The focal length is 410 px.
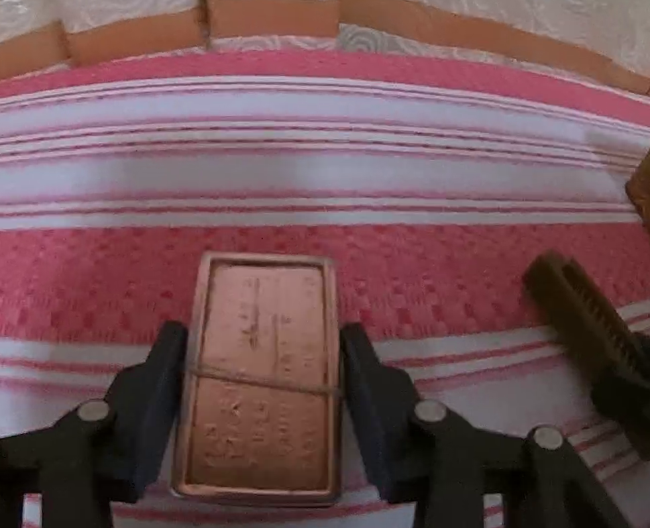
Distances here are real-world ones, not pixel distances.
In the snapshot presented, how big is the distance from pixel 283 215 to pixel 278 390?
0.083m

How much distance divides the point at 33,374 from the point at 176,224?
0.081m

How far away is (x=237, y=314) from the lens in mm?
113

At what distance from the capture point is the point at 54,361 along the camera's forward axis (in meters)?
0.113

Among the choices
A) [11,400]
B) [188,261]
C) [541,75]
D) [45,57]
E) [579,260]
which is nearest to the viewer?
[11,400]

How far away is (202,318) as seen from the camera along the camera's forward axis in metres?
0.109

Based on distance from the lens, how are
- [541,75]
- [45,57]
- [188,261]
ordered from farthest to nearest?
[541,75] > [45,57] > [188,261]

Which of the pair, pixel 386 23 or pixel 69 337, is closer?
pixel 69 337

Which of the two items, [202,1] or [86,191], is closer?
[86,191]

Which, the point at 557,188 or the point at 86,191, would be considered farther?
the point at 557,188

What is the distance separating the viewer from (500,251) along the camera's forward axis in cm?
17.4

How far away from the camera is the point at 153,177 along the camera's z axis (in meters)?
0.168

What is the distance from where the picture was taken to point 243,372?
103 mm

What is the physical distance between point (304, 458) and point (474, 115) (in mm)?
226

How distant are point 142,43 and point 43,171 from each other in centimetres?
11.8

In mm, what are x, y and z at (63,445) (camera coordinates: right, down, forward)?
(-48, 36, 61)

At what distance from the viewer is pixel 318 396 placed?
0.341 feet

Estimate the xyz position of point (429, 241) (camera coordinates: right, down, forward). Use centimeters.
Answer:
(4.5, -0.9, 17.0)

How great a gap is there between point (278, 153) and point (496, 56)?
0.235 m

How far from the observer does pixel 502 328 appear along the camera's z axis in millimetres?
150

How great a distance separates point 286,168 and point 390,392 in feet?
0.401

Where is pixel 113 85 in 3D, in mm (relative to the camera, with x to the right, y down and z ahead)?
(-126, -107, 206)

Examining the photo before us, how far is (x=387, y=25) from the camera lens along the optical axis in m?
0.273
